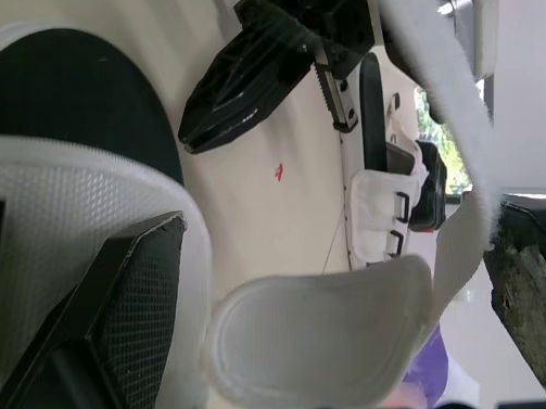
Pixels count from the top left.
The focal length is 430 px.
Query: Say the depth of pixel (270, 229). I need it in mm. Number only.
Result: 295
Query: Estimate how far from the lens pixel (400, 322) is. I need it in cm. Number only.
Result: 11
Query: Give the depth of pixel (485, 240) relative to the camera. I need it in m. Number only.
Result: 0.09
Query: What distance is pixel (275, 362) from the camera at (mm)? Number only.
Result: 111
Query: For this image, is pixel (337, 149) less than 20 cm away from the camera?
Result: No
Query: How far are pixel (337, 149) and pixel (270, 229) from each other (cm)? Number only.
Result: 16
